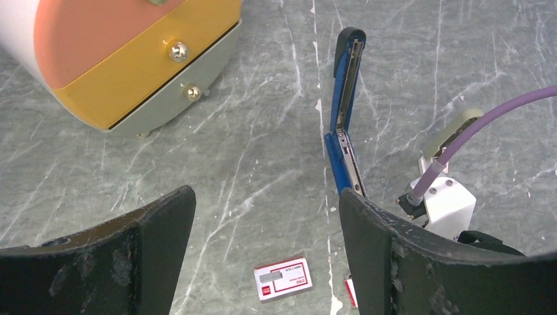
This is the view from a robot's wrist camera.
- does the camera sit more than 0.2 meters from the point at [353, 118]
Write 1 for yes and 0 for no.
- 1
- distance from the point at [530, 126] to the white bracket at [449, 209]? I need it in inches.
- Roughly 15.8 inches
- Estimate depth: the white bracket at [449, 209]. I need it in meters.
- Roughly 0.245 meters
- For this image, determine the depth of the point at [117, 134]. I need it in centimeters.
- Roughly 32.2 centimeters
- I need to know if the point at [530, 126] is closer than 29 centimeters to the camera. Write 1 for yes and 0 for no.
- 0
